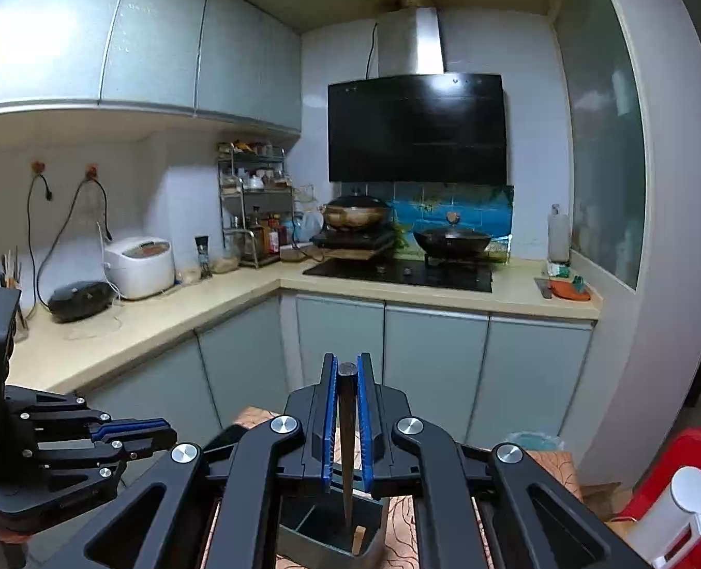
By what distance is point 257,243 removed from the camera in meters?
1.399

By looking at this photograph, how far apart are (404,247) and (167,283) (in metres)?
1.110

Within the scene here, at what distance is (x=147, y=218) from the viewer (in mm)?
1190

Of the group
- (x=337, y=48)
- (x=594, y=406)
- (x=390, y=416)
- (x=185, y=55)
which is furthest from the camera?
(x=337, y=48)

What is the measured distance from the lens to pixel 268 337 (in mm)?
1231

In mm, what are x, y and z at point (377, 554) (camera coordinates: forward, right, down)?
(276, 34, 321)

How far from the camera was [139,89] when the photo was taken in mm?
720

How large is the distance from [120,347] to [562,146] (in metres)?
1.824

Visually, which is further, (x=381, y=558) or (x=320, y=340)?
(x=320, y=340)

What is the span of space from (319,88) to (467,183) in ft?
3.164

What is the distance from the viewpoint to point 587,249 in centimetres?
99.4

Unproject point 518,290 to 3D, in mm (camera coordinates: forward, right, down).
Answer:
(1035, 602, 19)

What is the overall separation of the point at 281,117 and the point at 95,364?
1.396 metres

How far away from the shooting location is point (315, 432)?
7.9cm

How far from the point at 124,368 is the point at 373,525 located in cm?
70.9

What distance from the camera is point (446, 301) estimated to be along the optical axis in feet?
3.318

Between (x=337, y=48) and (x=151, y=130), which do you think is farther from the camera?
(x=337, y=48)

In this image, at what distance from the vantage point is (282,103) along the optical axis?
143.3cm

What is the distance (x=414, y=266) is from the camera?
4.389 feet

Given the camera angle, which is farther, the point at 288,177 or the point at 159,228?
the point at 288,177

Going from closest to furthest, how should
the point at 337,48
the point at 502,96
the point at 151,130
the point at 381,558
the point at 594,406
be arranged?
the point at 381,558
the point at 594,406
the point at 151,130
the point at 502,96
the point at 337,48

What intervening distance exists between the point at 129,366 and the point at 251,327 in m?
0.513

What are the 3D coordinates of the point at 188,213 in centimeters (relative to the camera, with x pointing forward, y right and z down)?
(122.5, -69.9, -30.7)
